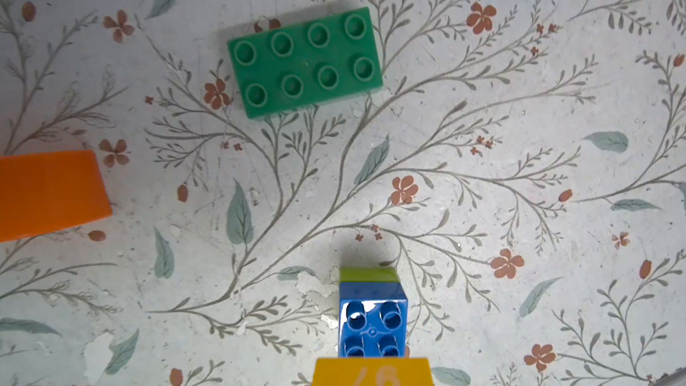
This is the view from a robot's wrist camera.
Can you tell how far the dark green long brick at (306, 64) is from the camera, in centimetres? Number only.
15.6

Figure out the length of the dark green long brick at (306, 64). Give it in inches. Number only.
2.5

